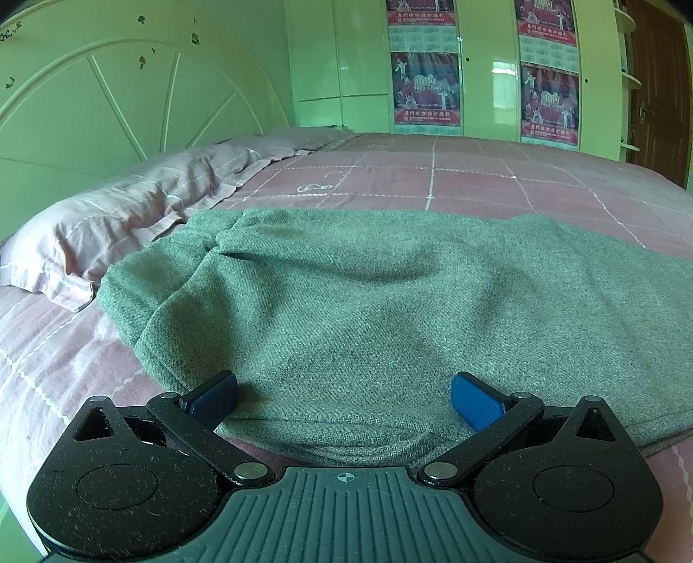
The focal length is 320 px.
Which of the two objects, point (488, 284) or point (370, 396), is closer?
point (370, 396)

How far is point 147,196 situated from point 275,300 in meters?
0.389

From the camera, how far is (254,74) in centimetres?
116.9

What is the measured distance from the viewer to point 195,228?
0.729 ft

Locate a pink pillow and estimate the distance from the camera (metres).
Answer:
[121,217], 0.340 metres

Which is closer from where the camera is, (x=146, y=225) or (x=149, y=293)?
(x=149, y=293)

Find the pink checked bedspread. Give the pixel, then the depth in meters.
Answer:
[477, 173], 0.506 meters

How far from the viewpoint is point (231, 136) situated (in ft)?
3.630

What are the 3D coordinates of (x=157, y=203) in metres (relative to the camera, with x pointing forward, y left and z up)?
(0.419, 0.286, 0.148)

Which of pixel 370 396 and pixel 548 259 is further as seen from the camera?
pixel 548 259

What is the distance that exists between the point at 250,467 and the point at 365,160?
25.30 inches

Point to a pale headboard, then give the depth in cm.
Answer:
[108, 108], 56.0 cm

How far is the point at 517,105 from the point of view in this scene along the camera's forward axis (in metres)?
1.393

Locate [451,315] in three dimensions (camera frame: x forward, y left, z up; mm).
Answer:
(166, -55, -7)

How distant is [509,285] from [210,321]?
176 mm

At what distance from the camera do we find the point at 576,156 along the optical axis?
86.4 cm

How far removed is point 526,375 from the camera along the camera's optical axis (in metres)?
0.128

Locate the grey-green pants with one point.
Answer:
(368,312)

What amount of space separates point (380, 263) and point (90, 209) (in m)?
0.395

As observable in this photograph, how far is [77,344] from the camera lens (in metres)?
0.192

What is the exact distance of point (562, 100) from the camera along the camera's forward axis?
1282 mm
